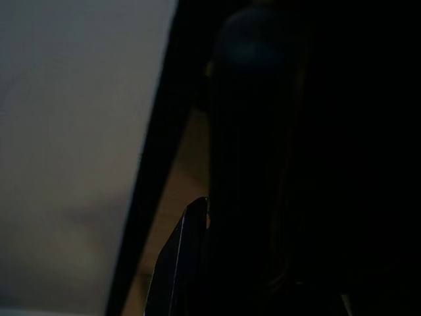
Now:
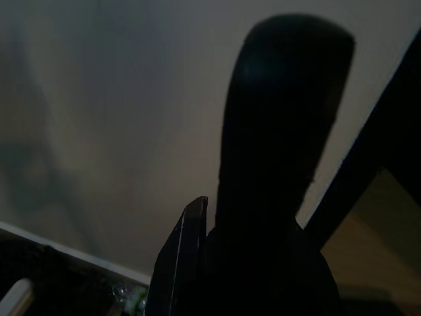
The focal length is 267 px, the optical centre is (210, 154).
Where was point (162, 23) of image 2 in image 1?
out of view
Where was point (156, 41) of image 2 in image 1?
out of view
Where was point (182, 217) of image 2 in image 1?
on the gripper
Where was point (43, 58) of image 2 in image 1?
out of view
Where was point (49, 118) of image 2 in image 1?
out of view
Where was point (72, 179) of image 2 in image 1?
out of view
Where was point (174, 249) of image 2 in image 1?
on the gripper
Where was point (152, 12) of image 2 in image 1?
out of view
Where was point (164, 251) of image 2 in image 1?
on the gripper
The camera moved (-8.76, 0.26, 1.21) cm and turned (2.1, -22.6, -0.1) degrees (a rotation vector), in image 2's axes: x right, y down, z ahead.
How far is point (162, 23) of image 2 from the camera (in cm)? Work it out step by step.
Match in image 1: out of view, so can't triangulate
Depth ~ 25.4 cm
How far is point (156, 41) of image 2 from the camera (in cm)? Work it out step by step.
Match in image 1: out of view, so can't triangulate
Depth ~ 26.6 cm
